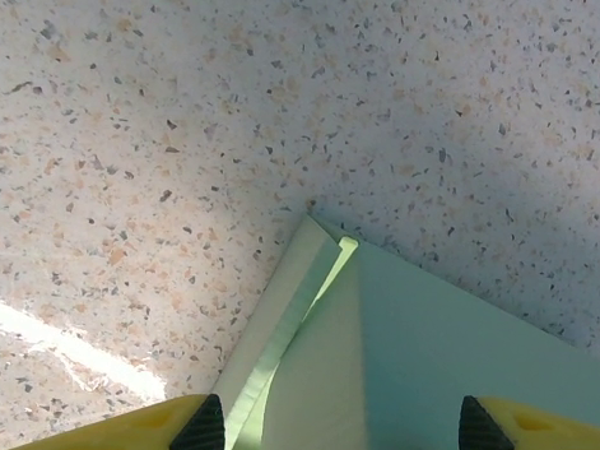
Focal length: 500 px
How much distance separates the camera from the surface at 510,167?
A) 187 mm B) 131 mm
A
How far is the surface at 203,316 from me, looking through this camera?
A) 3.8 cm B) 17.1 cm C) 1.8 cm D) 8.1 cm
B
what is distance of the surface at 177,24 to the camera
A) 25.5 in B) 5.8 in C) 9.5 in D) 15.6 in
B
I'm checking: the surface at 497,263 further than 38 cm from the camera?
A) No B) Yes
A
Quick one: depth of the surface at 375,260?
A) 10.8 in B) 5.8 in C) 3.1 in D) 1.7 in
B
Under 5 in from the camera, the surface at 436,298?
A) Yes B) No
B
